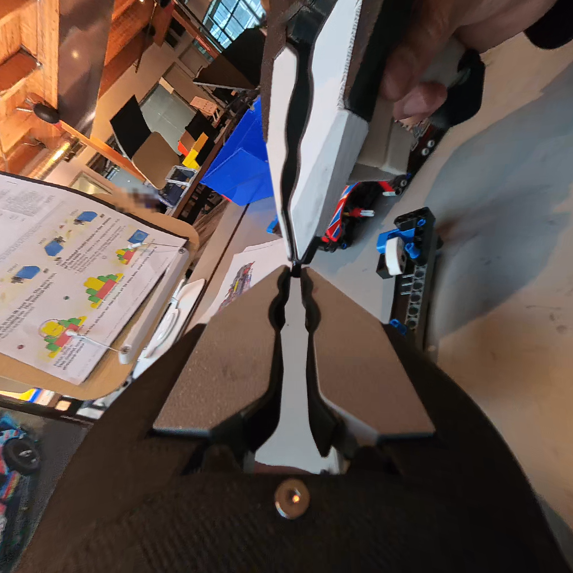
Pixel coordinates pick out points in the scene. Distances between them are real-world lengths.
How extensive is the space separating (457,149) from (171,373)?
0.260 metres

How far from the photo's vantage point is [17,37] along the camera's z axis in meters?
4.661

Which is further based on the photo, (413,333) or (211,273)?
(211,273)

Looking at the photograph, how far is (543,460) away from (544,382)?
3.0 centimetres

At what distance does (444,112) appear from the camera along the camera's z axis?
0.580 feet

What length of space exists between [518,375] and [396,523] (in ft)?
0.374

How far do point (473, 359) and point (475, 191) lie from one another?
12.0cm

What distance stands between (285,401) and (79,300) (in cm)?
40.8

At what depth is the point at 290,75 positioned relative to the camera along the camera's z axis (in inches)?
5.50

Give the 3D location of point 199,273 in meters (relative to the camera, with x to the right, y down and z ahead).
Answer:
(-0.195, -0.027, 0.665)

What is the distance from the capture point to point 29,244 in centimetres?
49.8

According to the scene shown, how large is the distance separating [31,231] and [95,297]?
0.174 m

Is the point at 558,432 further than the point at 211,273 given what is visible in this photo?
No

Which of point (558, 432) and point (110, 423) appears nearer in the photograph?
point (110, 423)

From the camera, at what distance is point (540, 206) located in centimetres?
15.4

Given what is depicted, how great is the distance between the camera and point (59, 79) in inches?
204.82

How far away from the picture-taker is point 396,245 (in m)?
0.191

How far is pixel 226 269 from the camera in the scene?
53.0 centimetres

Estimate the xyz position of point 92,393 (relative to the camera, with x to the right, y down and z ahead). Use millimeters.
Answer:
(-271, 152, 410)

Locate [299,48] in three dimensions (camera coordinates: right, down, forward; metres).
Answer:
(0.007, -0.111, 0.140)

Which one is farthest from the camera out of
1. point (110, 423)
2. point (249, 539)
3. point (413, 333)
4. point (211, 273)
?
point (211, 273)

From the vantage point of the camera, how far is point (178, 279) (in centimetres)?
51.3

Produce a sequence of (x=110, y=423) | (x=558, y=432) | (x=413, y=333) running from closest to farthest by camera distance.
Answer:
(x=110, y=423), (x=558, y=432), (x=413, y=333)
